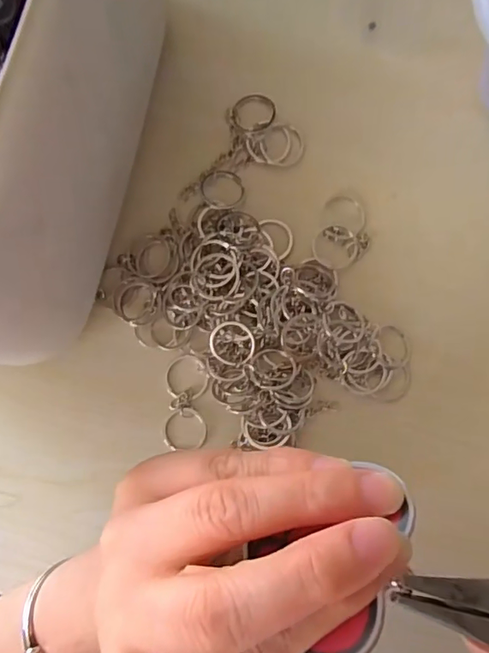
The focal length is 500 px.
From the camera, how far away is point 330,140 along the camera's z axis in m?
0.295

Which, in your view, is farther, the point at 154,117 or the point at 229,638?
the point at 154,117

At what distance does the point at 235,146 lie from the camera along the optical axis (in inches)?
11.60

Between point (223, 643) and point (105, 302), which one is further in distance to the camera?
point (105, 302)

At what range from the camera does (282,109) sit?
29.7 centimetres

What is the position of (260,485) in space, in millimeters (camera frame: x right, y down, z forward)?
(4, 42, 126)

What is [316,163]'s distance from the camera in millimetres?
294

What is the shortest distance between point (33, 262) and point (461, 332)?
0.213 meters

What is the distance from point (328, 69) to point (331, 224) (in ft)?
0.281

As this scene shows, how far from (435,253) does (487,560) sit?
0.541ft

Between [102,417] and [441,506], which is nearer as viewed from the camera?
[441,506]

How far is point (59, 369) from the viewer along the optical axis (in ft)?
0.915

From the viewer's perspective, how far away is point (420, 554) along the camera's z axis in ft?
0.809

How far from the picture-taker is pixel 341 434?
0.879ft

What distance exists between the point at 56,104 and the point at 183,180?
0.128 m

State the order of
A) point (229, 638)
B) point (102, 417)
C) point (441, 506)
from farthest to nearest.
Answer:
1. point (102, 417)
2. point (441, 506)
3. point (229, 638)

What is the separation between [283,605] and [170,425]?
0.591ft

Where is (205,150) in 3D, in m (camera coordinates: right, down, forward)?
(-0.021, -0.094, 0.294)

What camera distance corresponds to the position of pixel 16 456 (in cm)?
27.6

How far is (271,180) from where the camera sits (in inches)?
11.58

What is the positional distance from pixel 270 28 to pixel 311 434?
22.2cm

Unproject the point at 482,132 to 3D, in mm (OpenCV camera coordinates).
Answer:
(128, -101, 290)

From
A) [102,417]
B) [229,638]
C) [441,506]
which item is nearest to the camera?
[229,638]
